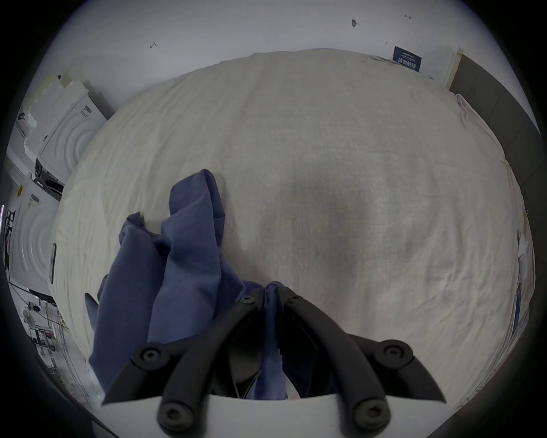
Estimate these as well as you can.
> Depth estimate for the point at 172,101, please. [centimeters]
About 31.3 centimeters
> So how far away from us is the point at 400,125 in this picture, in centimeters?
About 18.4 centimeters
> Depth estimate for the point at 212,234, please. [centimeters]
About 12.4 centimeters
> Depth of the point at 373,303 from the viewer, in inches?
About 4.5 inches
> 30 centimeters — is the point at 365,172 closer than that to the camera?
Yes
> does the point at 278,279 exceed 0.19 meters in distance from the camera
No
